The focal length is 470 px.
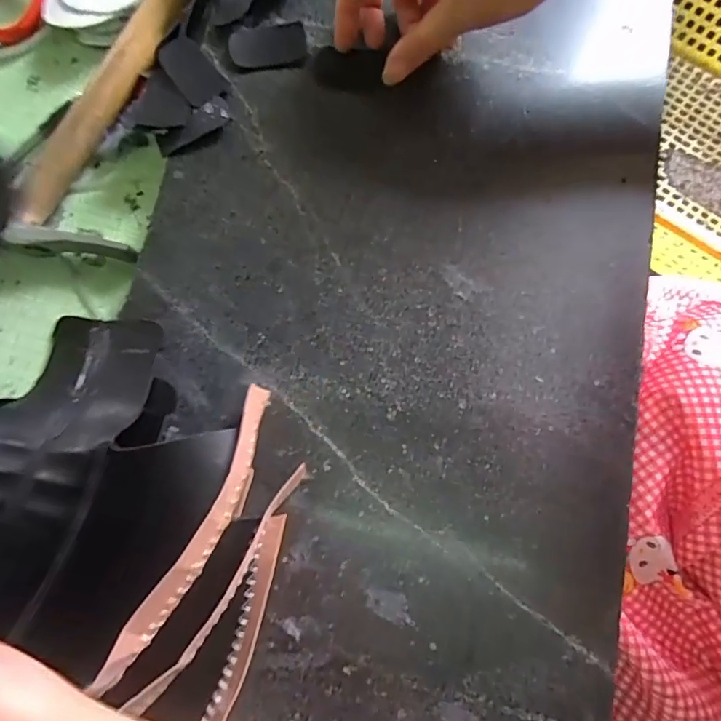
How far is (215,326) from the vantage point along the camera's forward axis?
27.4 centimetres

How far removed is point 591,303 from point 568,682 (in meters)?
0.198

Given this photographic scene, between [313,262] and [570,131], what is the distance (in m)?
0.180

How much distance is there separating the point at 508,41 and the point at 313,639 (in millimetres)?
371

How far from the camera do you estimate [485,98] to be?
29.5 centimetres

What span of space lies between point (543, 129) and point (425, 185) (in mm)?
84

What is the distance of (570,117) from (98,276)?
318 mm

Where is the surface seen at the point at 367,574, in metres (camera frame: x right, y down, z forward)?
(0.004, 0.112, 0.248)

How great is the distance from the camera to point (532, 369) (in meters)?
0.265

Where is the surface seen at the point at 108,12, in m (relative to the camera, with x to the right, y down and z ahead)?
(-0.171, -0.235, 0.317)

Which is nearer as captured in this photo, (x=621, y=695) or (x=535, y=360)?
(x=535, y=360)

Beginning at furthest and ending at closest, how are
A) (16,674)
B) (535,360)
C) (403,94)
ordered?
(403,94)
(535,360)
(16,674)

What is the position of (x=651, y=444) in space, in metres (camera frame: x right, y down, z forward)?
(0.194, 0.056, 0.313)

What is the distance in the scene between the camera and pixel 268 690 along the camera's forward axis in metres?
0.238

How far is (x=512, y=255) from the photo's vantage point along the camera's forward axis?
0.909ft

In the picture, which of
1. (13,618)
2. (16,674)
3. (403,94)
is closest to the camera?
(16,674)

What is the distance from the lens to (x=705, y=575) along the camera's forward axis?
30.9cm

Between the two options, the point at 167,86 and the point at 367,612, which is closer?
the point at 367,612

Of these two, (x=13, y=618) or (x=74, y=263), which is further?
(x=74, y=263)

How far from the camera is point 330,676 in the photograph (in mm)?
240

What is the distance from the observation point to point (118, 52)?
12.14 inches

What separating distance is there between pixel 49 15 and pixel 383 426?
1.152 ft

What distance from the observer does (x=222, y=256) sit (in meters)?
0.282
